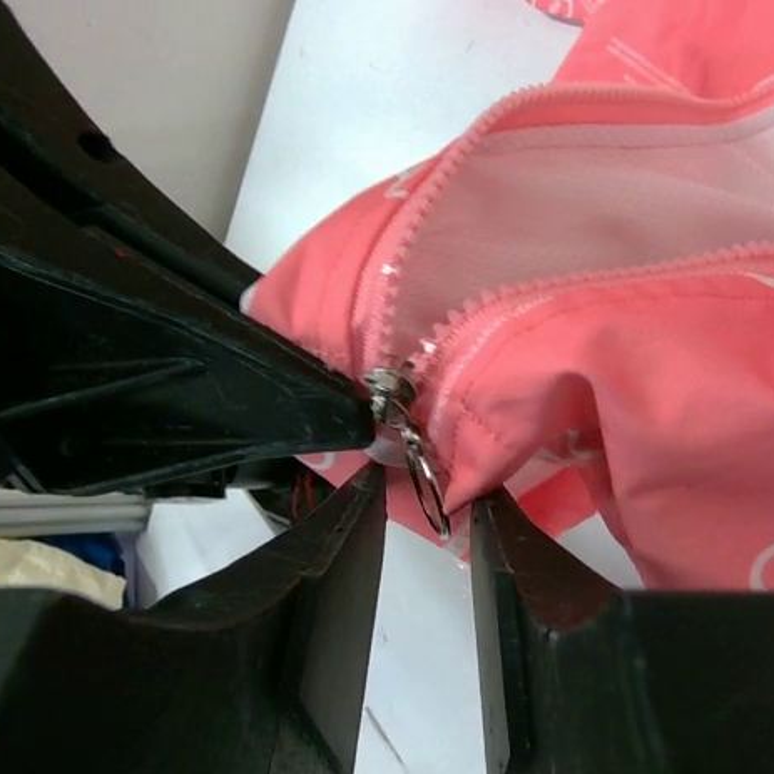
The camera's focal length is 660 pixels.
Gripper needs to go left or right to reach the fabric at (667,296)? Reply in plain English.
Right for the fabric at (667,296).
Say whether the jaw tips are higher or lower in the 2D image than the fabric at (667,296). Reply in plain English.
In the 2D image, the jaw tips appear lower than the fabric at (667,296).
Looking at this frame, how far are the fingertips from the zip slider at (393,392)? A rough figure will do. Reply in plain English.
The zip slider at (393,392) is 3 centimetres away.
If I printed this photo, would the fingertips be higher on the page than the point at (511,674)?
Yes.
